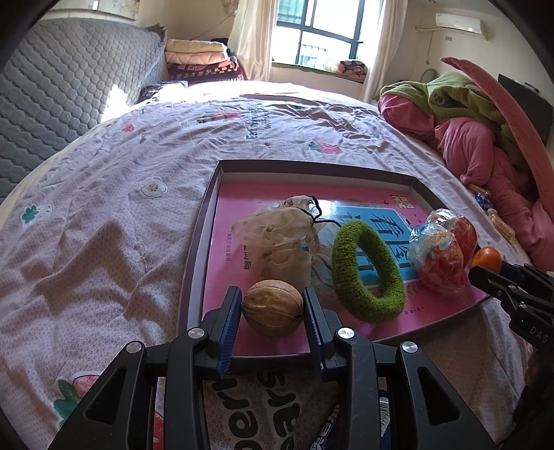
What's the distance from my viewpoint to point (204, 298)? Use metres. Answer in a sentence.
The range from the camera to point (204, 298) is 0.143 metres.
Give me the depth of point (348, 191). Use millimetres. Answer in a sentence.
The z-distance from the camera to point (348, 191) is 272 millimetres.
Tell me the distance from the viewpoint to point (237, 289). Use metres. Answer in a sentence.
The distance between the lens and point (237, 289) is 0.113 metres.
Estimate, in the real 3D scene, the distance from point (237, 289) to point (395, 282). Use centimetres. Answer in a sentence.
The estimated distance from point (395, 282) to point (237, 289) is 11.7 centimetres.
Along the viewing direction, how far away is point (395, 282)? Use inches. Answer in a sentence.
In camera coordinates, point (395, 282) has a depth of 5.6 inches.
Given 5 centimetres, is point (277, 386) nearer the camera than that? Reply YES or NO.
NO
